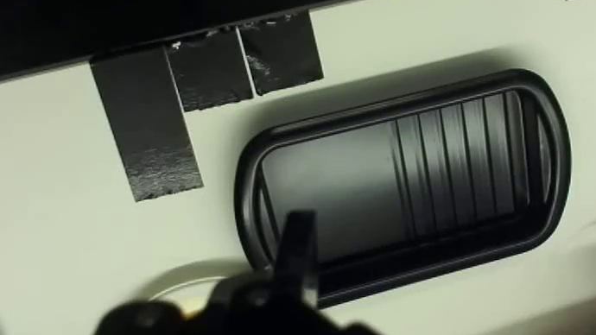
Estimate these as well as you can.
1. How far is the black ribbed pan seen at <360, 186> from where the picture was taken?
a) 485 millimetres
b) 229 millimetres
a
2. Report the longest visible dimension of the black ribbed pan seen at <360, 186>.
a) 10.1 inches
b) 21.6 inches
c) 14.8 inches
a
